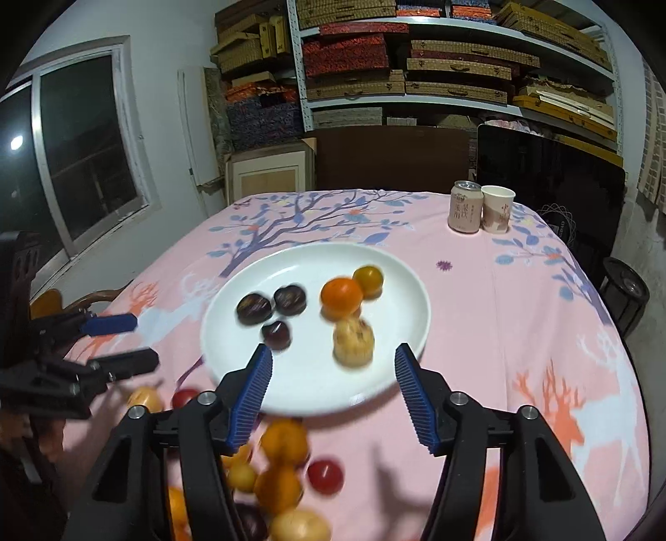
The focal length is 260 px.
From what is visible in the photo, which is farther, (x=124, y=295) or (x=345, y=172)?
(x=345, y=172)

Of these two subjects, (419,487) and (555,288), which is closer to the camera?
(419,487)

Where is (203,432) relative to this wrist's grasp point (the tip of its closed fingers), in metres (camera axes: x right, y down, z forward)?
(-0.039, 0.006, -0.071)

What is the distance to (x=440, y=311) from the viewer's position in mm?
292

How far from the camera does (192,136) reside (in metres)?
1.215

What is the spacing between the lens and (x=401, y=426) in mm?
189

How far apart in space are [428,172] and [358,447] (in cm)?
129.5

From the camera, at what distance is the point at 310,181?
1.339 metres

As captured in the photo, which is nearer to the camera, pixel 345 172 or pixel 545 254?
pixel 545 254

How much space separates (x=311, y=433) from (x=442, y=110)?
146.1cm

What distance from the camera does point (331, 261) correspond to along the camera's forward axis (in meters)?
0.369

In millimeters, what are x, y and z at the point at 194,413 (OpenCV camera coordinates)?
(-44, 41, 64)

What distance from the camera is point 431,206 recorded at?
0.536 metres

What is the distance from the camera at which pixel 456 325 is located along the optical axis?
0.885 ft

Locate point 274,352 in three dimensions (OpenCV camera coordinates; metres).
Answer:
(-0.065, 0.074, 0.264)

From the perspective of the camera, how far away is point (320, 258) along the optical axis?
0.372m

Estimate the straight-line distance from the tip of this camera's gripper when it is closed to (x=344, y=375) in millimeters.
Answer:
116

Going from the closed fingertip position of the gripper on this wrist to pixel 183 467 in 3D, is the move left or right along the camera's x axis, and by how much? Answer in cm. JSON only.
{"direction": "left", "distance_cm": 4.0}

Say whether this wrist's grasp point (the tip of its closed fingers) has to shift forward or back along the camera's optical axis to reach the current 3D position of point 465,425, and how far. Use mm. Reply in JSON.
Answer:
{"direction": "back", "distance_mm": 68}

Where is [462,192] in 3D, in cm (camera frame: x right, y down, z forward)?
(23.0, -16.5, 40.2)

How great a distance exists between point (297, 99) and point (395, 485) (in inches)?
67.61

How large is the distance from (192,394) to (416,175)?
1323 mm

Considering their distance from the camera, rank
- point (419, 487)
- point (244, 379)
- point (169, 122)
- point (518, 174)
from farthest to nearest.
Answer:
point (169, 122), point (518, 174), point (419, 487), point (244, 379)

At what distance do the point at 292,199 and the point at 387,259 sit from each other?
42.1 cm

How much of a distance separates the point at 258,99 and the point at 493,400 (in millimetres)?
1824

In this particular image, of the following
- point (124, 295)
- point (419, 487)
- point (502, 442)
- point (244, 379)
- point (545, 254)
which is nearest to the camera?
point (502, 442)

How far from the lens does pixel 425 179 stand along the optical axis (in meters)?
1.193
